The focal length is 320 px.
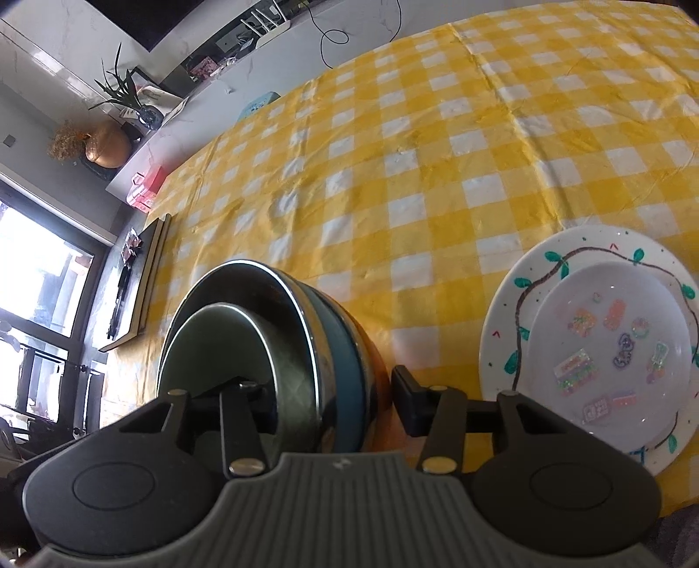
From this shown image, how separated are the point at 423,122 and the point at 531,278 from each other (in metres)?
0.196

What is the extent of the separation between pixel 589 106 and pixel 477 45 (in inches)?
6.97

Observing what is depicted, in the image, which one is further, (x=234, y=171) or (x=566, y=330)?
(x=234, y=171)

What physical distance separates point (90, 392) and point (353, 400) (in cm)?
230.9

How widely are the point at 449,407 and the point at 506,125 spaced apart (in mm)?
251

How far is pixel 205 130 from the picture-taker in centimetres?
152.3

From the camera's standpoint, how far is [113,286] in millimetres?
473

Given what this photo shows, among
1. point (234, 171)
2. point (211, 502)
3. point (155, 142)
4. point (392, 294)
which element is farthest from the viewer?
point (155, 142)

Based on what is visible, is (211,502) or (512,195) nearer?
(211,502)

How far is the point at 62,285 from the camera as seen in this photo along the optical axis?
196.6 centimetres

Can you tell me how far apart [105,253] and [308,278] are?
2.606 metres

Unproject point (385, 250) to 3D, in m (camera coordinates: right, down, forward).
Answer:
(0.031, -0.033, 0.242)

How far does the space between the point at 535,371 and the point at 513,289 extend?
1.83 inches

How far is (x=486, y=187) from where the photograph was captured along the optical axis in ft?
0.713

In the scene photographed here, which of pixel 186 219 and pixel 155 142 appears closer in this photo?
pixel 186 219

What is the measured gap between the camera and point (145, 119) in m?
1.471

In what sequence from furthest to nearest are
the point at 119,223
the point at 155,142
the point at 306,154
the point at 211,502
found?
the point at 119,223, the point at 155,142, the point at 306,154, the point at 211,502

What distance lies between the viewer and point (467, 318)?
0.191 meters

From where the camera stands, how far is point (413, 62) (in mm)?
329

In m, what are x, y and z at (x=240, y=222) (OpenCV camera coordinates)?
(-0.119, -0.083, 0.359)

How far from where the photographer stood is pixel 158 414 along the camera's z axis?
0.076 metres

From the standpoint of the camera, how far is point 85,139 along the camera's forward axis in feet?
4.946

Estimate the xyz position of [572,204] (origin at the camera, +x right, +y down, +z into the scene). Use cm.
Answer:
(15.5, -6.1, 17.7)
